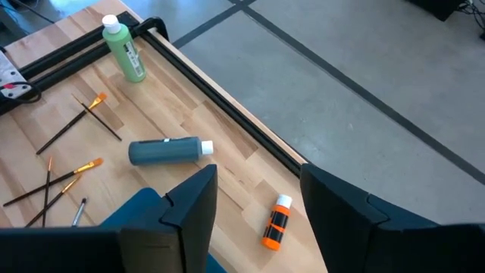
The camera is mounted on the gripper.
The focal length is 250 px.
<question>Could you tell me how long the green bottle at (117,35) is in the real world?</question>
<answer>0.161 m</answer>
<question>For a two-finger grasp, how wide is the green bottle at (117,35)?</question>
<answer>0.048 m</answer>
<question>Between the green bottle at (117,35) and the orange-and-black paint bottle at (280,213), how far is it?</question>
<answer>0.470 m</answer>
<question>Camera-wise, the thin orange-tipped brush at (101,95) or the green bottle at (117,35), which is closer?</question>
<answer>the green bottle</answer>
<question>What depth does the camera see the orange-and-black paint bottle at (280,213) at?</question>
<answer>0.458 m</answer>
